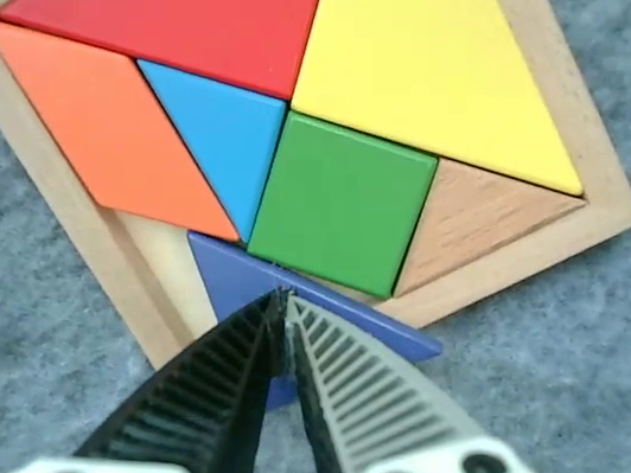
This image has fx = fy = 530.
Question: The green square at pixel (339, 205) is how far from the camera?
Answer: 12.2 centimeters.

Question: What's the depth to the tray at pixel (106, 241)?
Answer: 13.0 centimeters.

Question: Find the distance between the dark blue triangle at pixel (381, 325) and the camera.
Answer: 12.7 centimeters.

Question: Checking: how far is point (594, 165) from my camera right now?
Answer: 11.9 centimeters.

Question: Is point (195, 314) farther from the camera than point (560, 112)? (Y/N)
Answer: Y.

